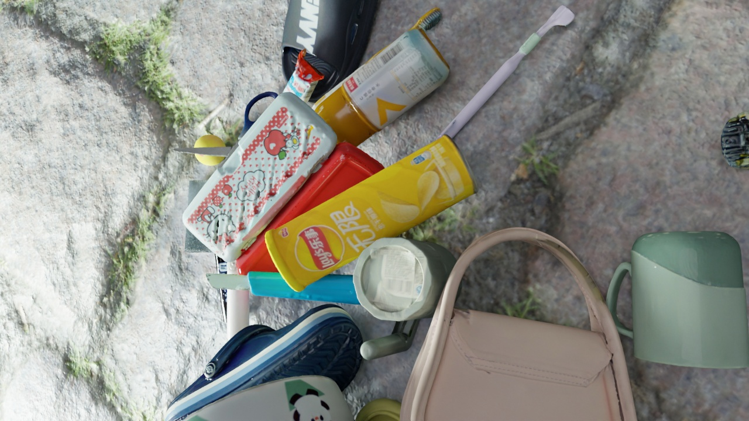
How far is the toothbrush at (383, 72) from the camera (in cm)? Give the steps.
Edge pixels: (315, 111), (440, 11)
Actual span parallel to the image plane ≈ 18.6 cm
Apparent span = √((440 − 315)² + (111 − 11)²) = 160 px
Focal length ≈ 540 px
Depth = focal length × actual span / apparent span = 540 × 18.6 / 160 = 62.8 cm
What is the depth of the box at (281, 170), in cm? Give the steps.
Edge pixels: (305, 103), (185, 250)
Actual span parallel to the image plane ≈ 20.9 cm
Apparent span = √((305 − 185)² + (250 − 103)²) = 190 px
Depth = focal length × actual span / apparent span = 540 × 20.9 / 190 = 59.4 cm
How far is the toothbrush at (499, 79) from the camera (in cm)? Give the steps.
Edge pixels: (444, 135), (570, 9)
Actual span parallel to the image plane ≈ 18.8 cm
Apparent span = √((570 − 444)² + (135 − 9)²) = 178 px
Depth = focal length × actual span / apparent span = 540 × 18.8 / 178 = 57.0 cm
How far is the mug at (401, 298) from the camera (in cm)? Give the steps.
Edge pixels: (398, 237), (398, 353)
Actual span parallel to the image plane ≈ 11.6 cm
Apparent span = 353 − 237 = 116 px
Depth = focal length × actual span / apparent span = 540 × 11.6 / 116 = 54.0 cm
